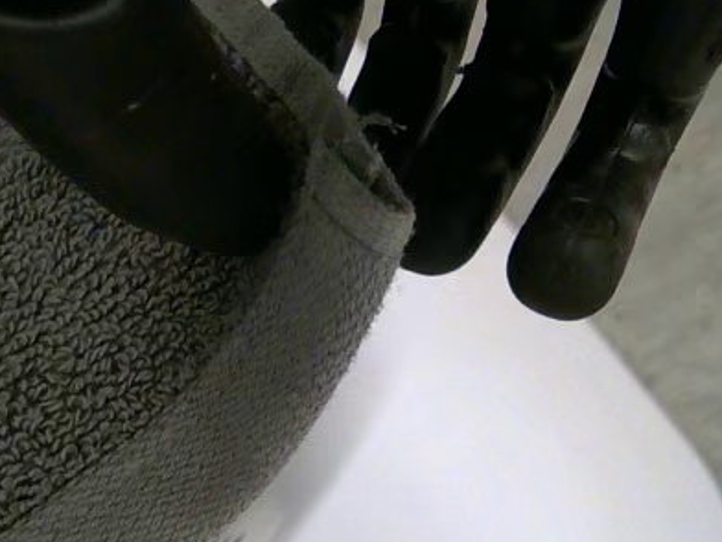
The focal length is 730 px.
Query: What is the distance between the camera and pixel (479,327)?
Result: Approximately 0.408 m.
Query: At what distance from the camera does pixel (634,297) appear?
Result: Approximately 0.532 m.
Query: For pixel (686,264) and pixel (627,517), whose distance to the camera is larger?
Result: Pixel (686,264).
Query: Between pixel (479,327) and pixel (619,415), what's the distance?
Result: Approximately 0.143 m.
Query: How far off is pixel (619,415) from whoever took this picture?
Result: Approximately 0.481 m.
Query: From where the camera sits, does pixel (527,373) lie nearer than pixel (654,220)? Yes or no?
Result: Yes.
